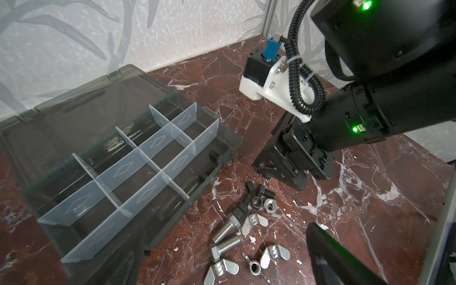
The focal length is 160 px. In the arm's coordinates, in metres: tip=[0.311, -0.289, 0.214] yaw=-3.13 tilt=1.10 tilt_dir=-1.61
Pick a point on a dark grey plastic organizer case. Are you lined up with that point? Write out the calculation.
Dark grey plastic organizer case: at (157, 151)
Spot straight below the gripper: (212, 253)
Offset right in the image ~ -0.120 m
Offset up in the image ~ 0.165 m
Image right, in the arm's axes = (cos(yaw), sin(yaw)) = (cos(-3.13), sin(-3.13)) = (-1.000, -0.012)
Image up, in the arm's axes = (-sin(yaw), cos(yaw)) = (0.012, -1.000)
Move = offset right * image right + offset up * image up = -0.120 * (-1.000, -0.012) + 0.165 * (0.012, -1.000) = (0.122, -0.164) m
Goal = tip + move = (0.311, -0.289) + (0.122, -0.164) = (0.433, -0.453) m
Distance to move = sqrt(0.122**2 + (-0.164)**2) = 0.204 m
Lined up (within 0.02 m)? 0.204 >= 0.02, so no
